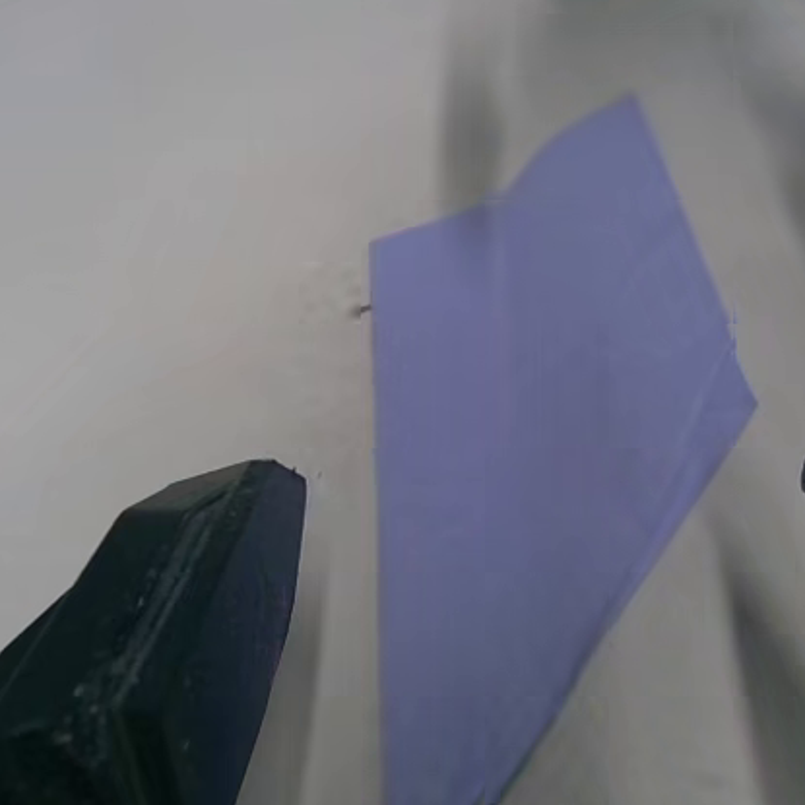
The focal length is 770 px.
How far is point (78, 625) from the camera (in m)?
0.061
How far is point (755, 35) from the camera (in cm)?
22.6
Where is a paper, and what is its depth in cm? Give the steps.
Location: (544, 497)
Opposite edges: (380, 493), (705, 485)
Apparent size = √((705 - 380)² + (493 - 485)²) = 325 px
Real size ≈ 5.9 cm
Distance = focal length × real size / apparent size = 770 × 5.9 / 325 = 14.0 cm
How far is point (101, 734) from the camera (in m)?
0.055
